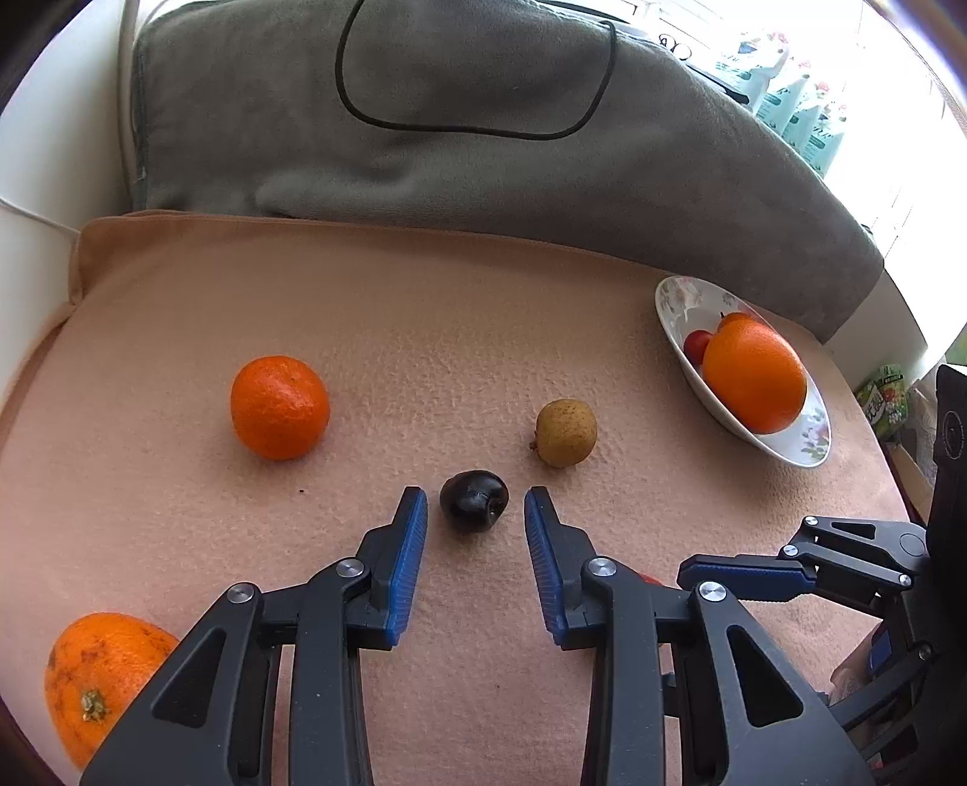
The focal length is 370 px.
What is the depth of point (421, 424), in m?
0.157
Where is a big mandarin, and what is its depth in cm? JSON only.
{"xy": [280, 402], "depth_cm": 11.7}
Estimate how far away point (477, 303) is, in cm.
21.3
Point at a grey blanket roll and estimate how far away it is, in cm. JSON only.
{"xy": [672, 178], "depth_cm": 19.8}
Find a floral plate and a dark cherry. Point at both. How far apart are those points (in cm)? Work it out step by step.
Floral plate: at (689, 304), depth ≈ 25.1 cm
Dark cherry: at (475, 497), depth ≈ 12.5 cm
Gap in the image plane ≈ 20.1 cm
Depth gap = 25.1 - 12.5 = 12.6 cm
Total distance = √(gap in the image plane² + depth gap²) = √(20.1² + 12.6²) = 23.7 cm
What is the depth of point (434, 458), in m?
0.149
